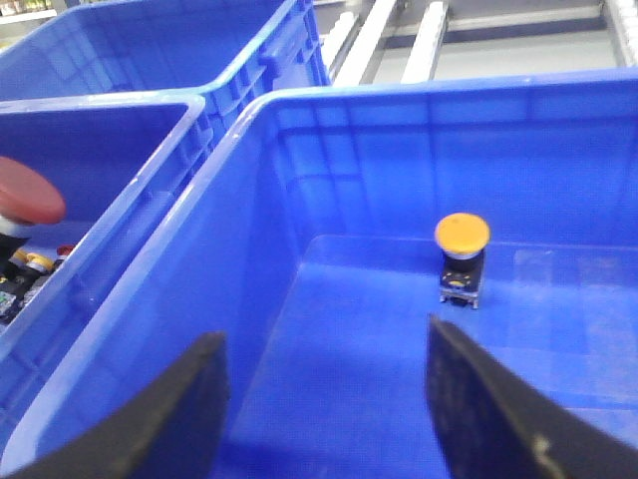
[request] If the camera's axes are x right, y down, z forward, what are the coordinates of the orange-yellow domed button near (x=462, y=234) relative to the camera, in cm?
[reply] (9.9, 0.3, 34.7)
